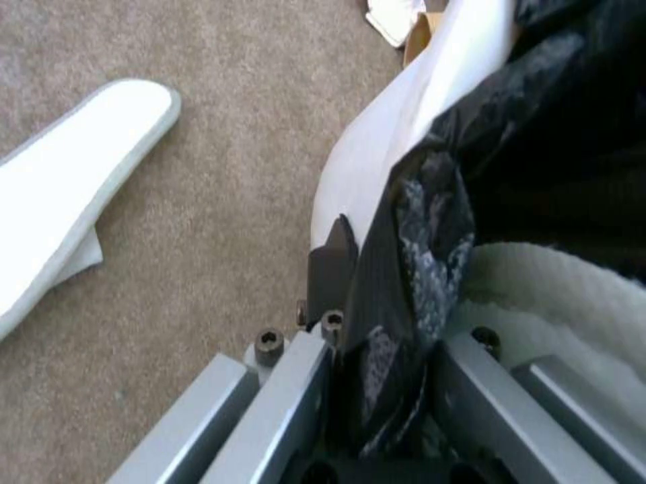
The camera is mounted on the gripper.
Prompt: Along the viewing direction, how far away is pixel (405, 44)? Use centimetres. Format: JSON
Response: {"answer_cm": 53.5}

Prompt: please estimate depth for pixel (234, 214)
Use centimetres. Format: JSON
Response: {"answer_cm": 34.0}

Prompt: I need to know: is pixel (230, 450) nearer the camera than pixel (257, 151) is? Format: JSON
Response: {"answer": true}

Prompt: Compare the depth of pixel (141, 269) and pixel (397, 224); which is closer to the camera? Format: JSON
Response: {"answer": "pixel (397, 224)"}

